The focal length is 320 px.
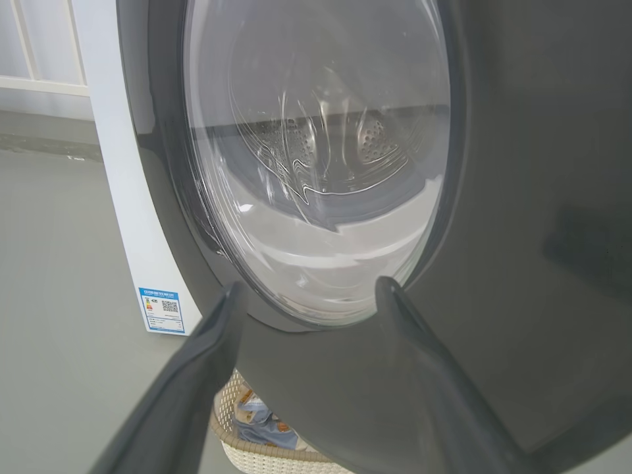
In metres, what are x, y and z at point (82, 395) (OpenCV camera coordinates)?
(-0.372, 0.254, 0.520)

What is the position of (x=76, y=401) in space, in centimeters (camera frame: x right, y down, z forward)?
(-37.6, 26.0, 51.2)

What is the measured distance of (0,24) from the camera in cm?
101.4

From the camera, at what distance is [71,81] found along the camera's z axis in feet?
3.753

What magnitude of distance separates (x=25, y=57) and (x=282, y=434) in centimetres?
145.0

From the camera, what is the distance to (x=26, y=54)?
3.525 ft

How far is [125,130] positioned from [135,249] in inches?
7.31

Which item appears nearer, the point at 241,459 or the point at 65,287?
the point at 241,459

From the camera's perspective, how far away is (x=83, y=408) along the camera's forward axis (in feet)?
1.658

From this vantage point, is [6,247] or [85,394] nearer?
[85,394]

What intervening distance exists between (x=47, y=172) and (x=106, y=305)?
2.432 ft

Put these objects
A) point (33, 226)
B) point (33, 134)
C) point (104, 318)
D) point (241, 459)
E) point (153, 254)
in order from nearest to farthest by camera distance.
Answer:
point (241, 459) → point (153, 254) → point (104, 318) → point (33, 226) → point (33, 134)

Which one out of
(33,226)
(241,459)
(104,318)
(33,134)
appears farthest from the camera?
(33,134)

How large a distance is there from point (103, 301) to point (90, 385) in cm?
19.5

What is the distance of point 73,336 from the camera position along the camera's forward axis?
60.4 centimetres

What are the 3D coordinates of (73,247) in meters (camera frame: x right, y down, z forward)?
(-0.599, 0.026, 0.805)

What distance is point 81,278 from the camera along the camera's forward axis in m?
0.727

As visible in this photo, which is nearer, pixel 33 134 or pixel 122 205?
pixel 122 205

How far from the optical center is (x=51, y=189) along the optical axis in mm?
1017

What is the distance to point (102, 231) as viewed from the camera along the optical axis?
87.4 centimetres

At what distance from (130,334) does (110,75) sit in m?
0.466

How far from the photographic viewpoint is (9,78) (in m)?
1.121

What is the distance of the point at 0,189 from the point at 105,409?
2.917ft
